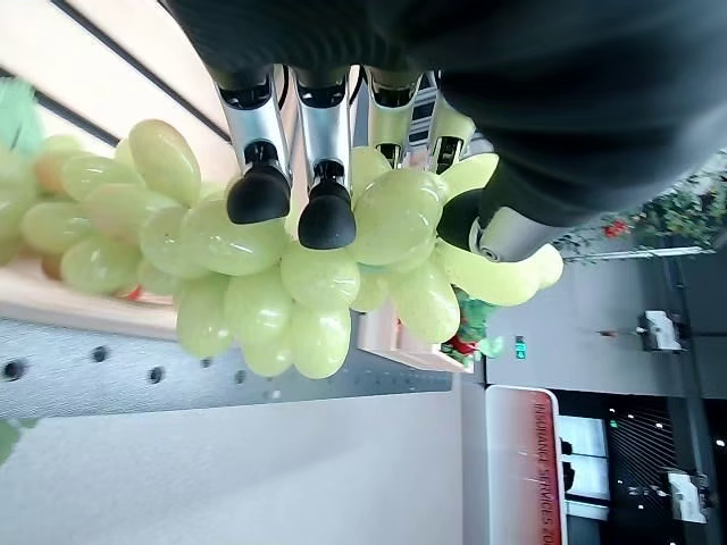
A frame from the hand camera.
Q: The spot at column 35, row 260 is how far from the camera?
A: 0.170 meters
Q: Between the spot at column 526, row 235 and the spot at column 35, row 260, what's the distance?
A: 0.215 meters
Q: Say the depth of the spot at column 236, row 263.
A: 0.115 meters
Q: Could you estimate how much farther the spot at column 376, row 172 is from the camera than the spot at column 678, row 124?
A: 0.087 meters
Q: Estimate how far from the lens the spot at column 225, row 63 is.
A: 0.078 meters
